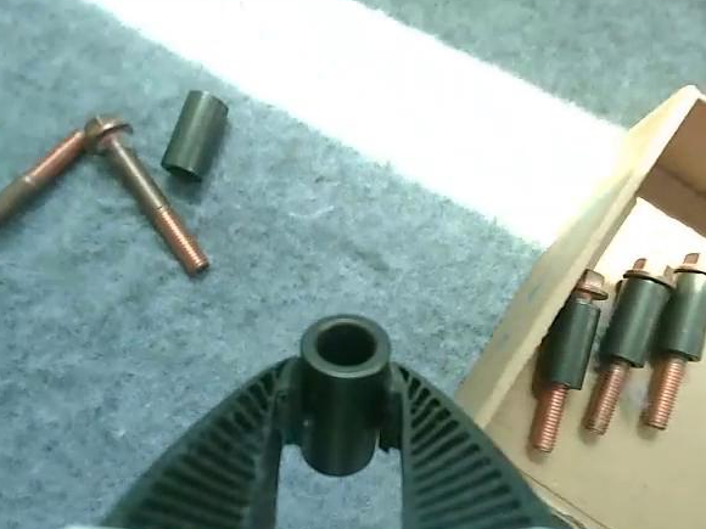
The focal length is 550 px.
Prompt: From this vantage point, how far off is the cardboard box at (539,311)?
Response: 18.8 cm

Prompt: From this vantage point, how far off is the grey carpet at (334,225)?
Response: 23.9 cm

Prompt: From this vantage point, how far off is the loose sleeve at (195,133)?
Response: 23.0 cm

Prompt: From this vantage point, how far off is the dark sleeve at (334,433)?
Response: 12.1 cm

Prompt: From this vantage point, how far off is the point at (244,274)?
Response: 23.5 cm

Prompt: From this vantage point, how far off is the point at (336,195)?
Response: 24.2 cm

